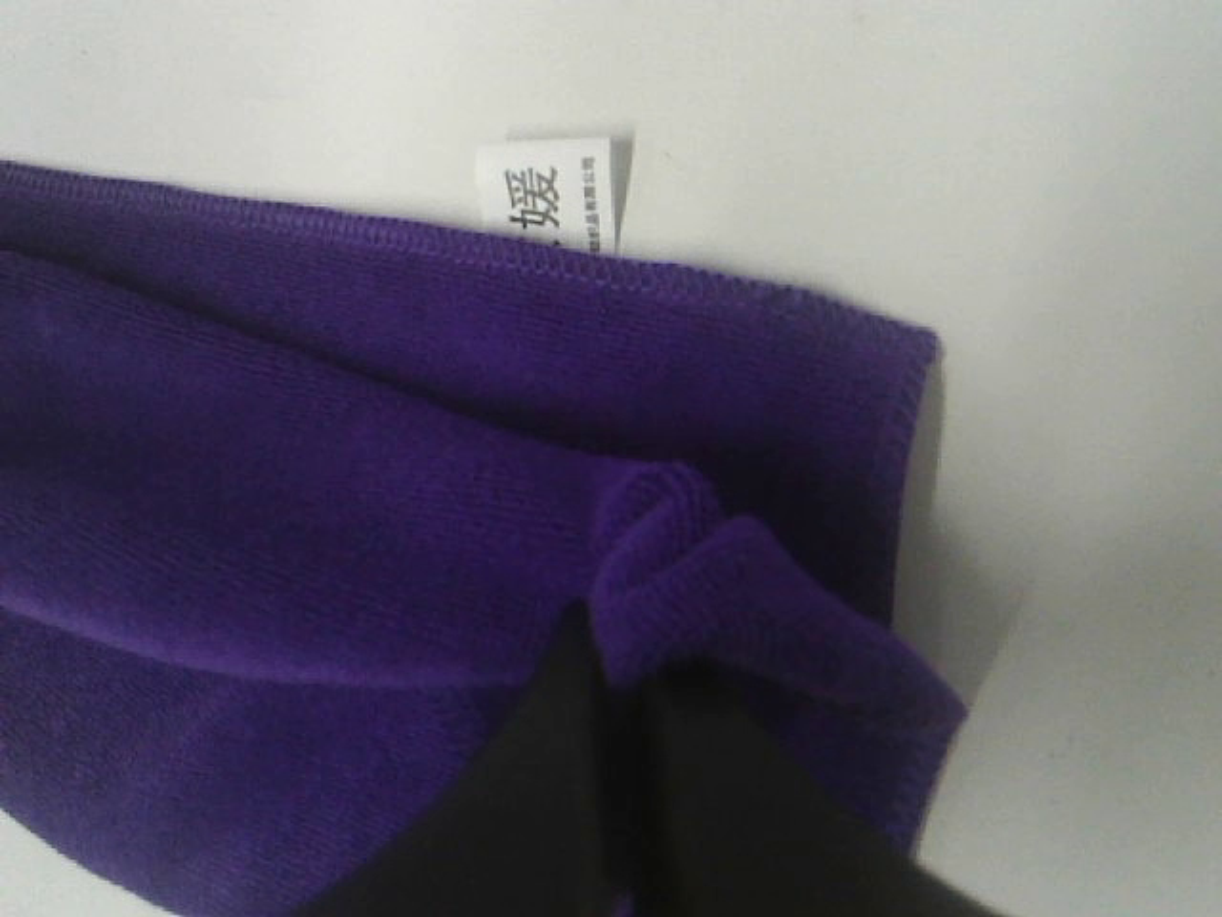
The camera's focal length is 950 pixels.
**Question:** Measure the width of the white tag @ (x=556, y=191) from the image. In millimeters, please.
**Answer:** I'd estimate 16 millimeters.

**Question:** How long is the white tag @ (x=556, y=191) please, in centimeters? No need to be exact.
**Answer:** 2 centimeters end to end.

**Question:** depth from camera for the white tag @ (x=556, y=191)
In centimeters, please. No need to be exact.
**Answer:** Somewhere near 15 centimeters.

